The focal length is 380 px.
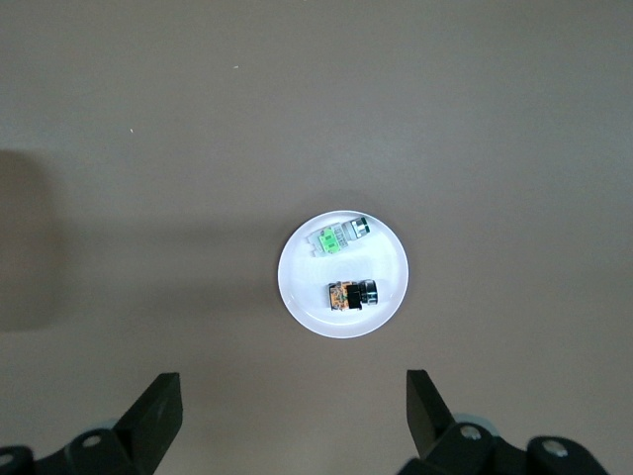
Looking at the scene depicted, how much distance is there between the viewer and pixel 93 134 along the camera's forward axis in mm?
519

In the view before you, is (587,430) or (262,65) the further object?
(587,430)

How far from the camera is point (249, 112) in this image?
52.1 cm

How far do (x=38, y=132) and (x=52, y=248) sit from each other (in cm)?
16.1

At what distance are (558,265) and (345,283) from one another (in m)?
0.319

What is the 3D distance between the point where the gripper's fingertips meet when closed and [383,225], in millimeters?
387

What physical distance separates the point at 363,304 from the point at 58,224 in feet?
1.468

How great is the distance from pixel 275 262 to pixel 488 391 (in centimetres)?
38.4

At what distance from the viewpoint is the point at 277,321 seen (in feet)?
1.849

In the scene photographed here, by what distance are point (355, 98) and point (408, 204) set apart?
164 millimetres

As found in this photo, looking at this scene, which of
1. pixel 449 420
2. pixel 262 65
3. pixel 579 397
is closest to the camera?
pixel 449 420

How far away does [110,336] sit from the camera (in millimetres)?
559

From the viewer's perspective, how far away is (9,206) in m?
0.529

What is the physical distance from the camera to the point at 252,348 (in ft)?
1.864

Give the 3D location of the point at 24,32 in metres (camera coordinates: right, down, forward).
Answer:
(-0.386, -0.271, 0.499)

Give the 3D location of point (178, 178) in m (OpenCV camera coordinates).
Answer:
(-0.195, -0.084, 0.531)

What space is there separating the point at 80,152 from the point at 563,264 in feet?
2.328

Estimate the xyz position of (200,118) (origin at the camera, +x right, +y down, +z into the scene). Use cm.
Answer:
(-16.2, -16.5, 52.1)

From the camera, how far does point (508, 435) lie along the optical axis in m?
0.600

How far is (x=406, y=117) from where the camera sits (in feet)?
1.733

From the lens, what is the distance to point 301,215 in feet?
1.782

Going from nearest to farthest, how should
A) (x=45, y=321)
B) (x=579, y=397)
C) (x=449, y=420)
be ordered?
(x=449, y=420), (x=45, y=321), (x=579, y=397)

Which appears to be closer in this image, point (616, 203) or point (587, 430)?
point (616, 203)

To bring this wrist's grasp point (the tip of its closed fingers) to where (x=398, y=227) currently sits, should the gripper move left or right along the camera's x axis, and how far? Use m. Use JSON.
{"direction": "right", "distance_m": 0.125}

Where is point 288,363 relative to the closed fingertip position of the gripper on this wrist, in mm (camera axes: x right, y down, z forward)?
(-35, 127, 409)

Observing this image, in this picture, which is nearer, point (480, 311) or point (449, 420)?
point (449, 420)

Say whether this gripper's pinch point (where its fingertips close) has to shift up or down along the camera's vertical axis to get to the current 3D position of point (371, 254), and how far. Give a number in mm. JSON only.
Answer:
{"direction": "up", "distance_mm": 37}
